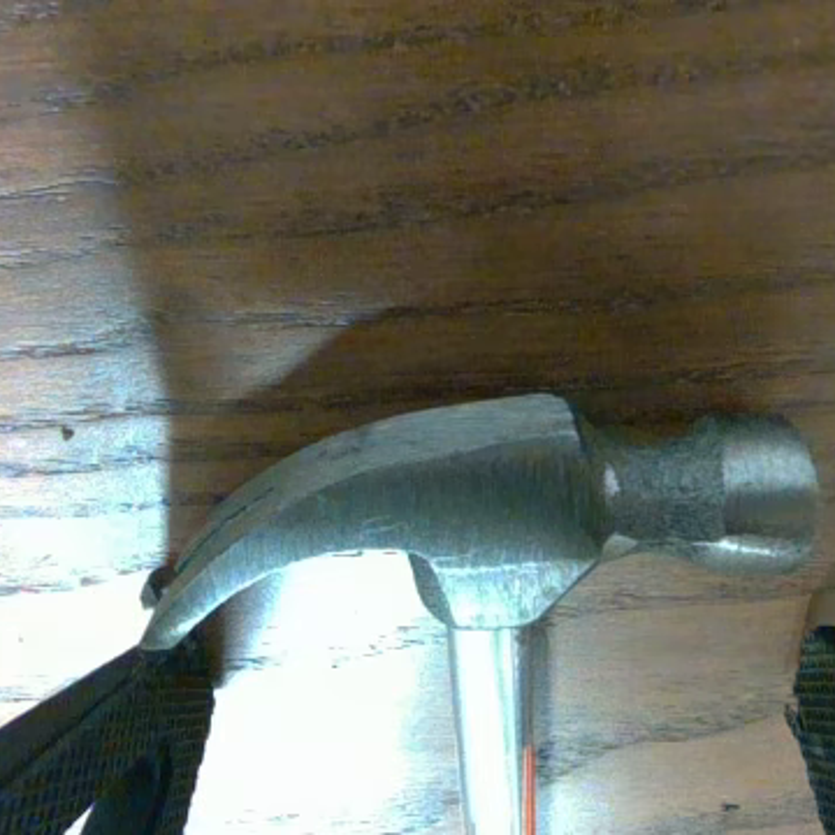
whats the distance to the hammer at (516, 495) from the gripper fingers 1.5 in, roughly.
